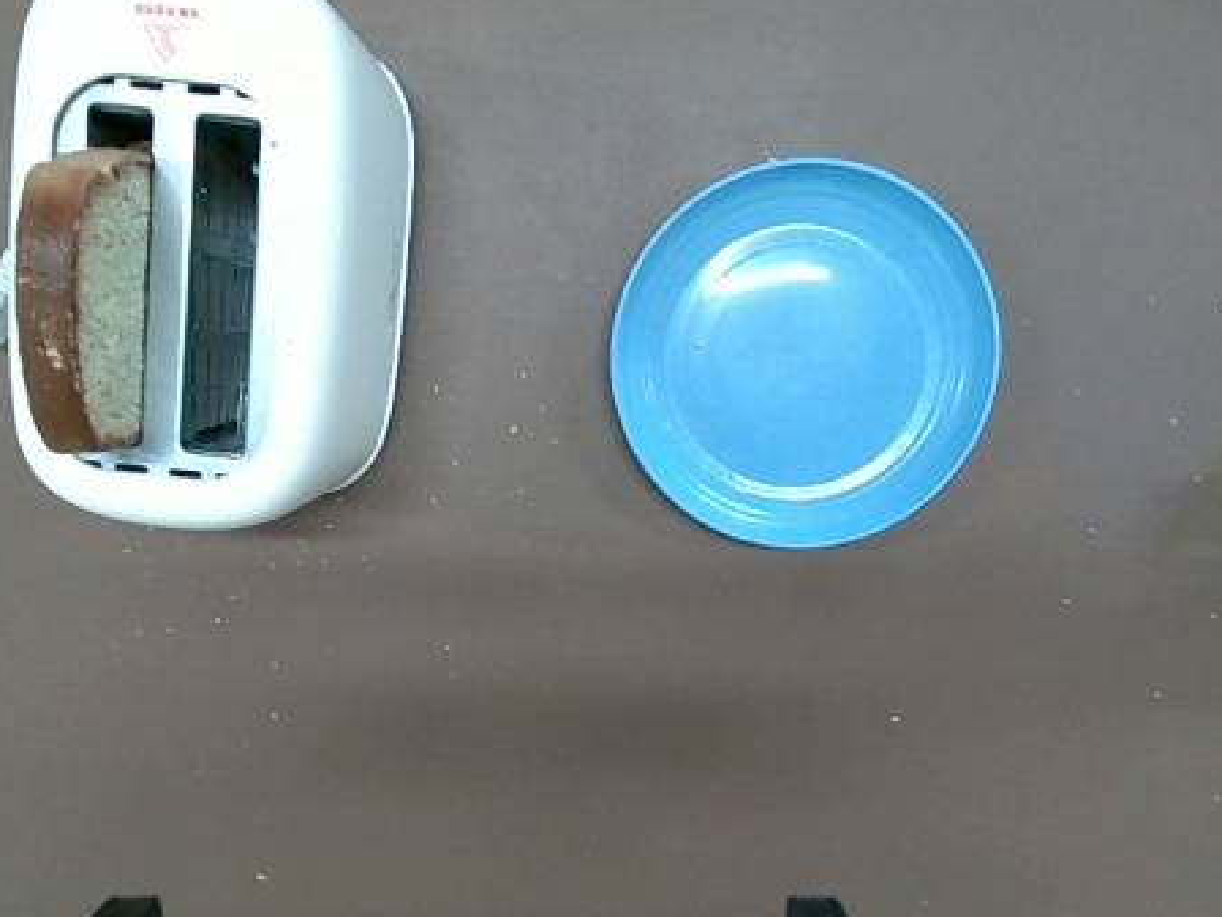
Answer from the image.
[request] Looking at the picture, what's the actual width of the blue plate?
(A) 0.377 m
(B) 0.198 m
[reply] (B)
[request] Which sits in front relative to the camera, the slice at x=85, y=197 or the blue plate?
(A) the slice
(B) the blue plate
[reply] (A)
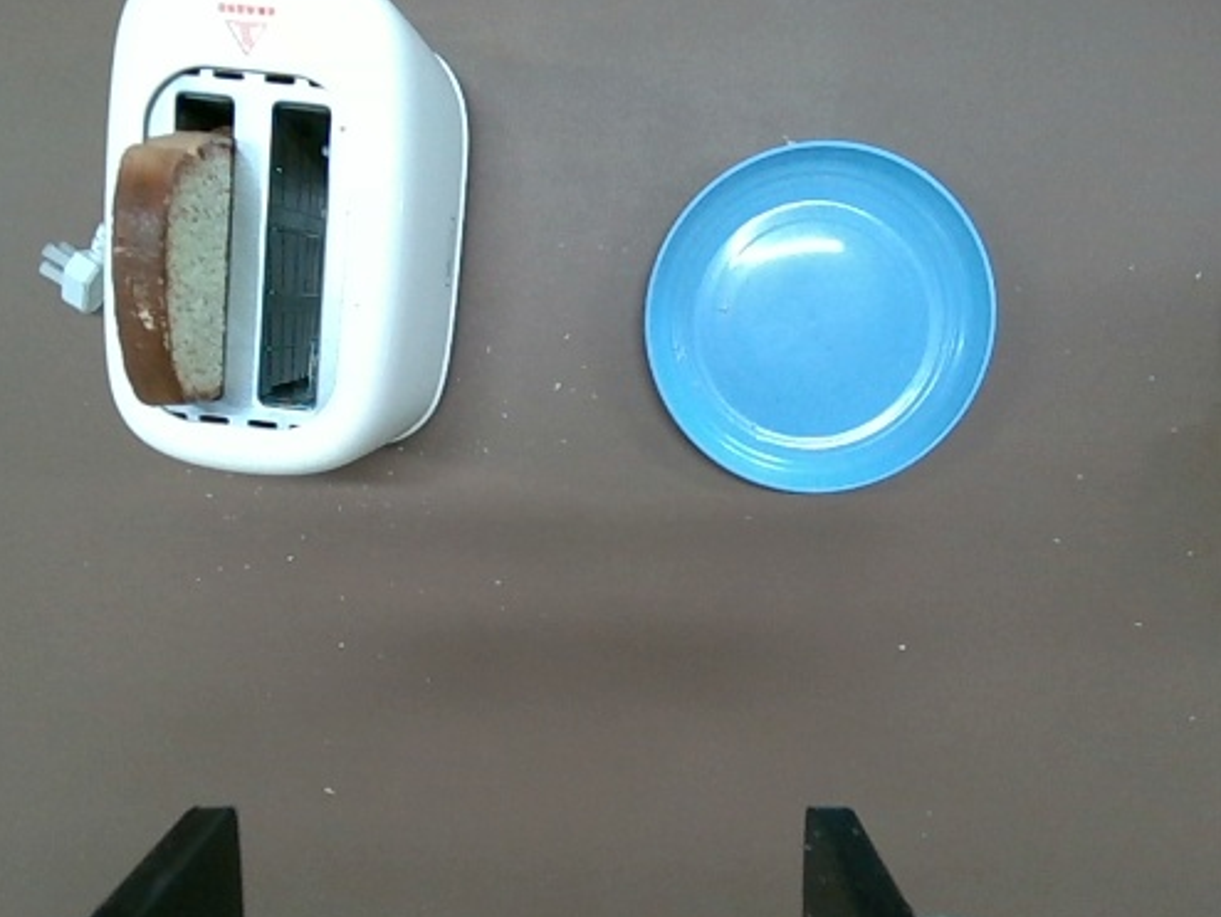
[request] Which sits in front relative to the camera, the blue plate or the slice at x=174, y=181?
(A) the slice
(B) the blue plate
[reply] (A)
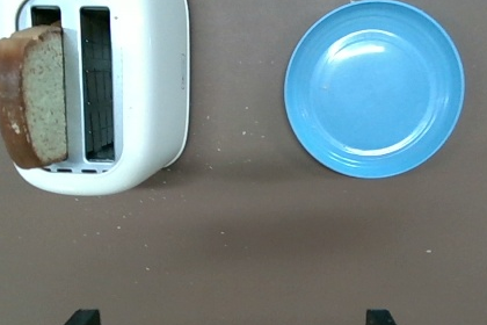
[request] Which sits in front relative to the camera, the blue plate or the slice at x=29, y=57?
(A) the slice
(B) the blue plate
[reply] (A)
